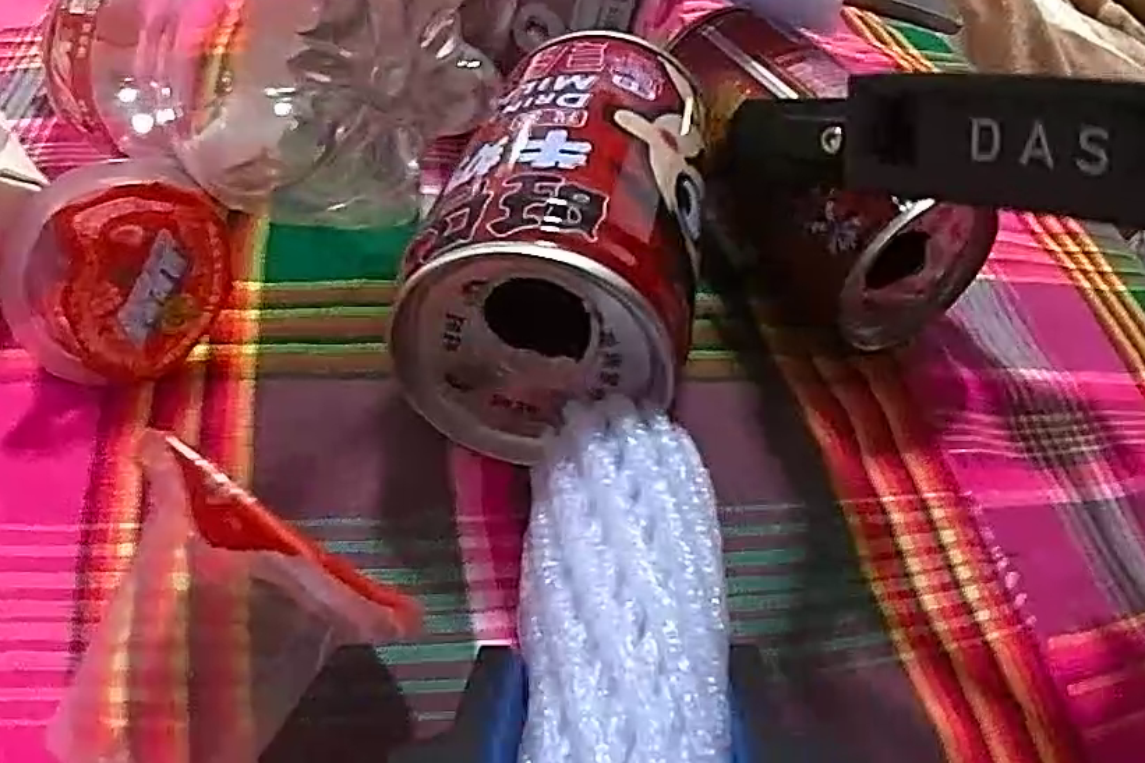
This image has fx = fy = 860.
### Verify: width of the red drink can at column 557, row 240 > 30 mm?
yes

